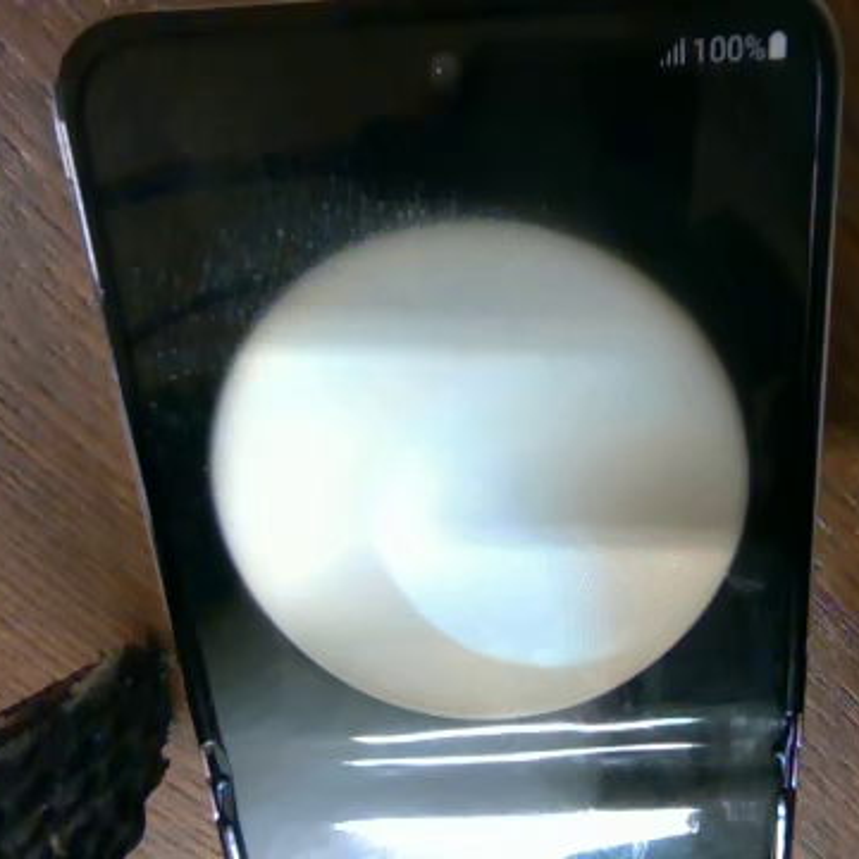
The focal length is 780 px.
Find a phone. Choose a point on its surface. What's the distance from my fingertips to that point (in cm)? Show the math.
Where the fingertips would meet: pixel (532, 705), depth ≈ 9.5 cm
Phone: pixel (304, 141), depth ≈ 7.5 cm
Forward = object depth - fingertip depth = 7.5 - 9.5 = -2.0 cm
Right of the fingertips ≈ -2.2 cm
Down from the fingertips ≈ -6.2 cm
Total distance = sqrt(forward^2 + right^2 + down^2) = sqrt((-2.0)^2 + (-2.2)^2 + (-6.2)^2) = 6.9 cm
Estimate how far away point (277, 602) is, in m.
0.089
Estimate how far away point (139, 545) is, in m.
0.094
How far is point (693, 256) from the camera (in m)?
0.078
